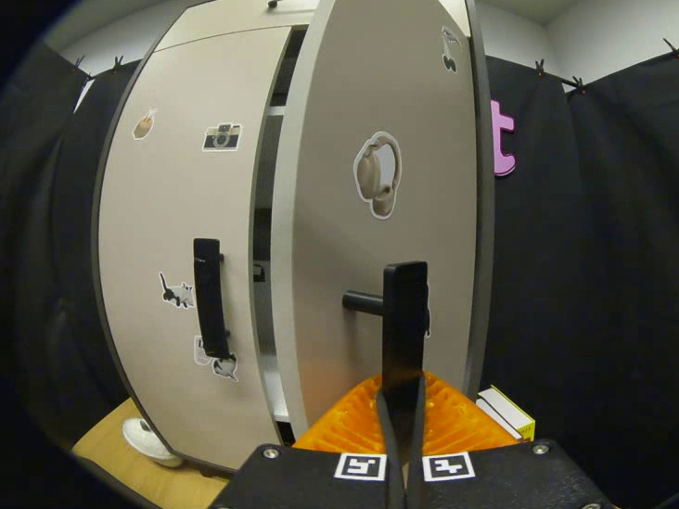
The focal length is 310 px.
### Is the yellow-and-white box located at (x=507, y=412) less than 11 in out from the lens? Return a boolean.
False

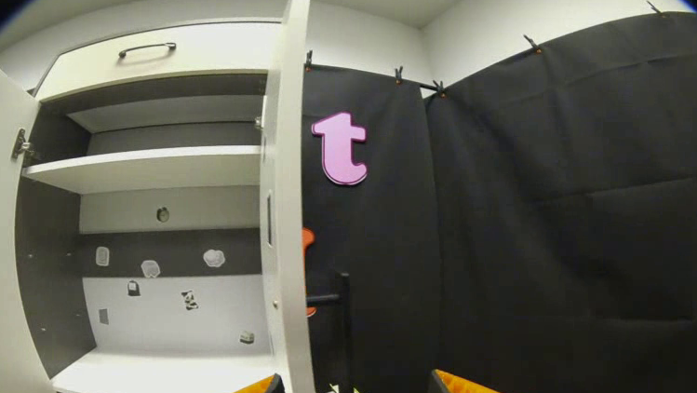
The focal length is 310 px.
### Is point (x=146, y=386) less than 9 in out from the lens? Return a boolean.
False

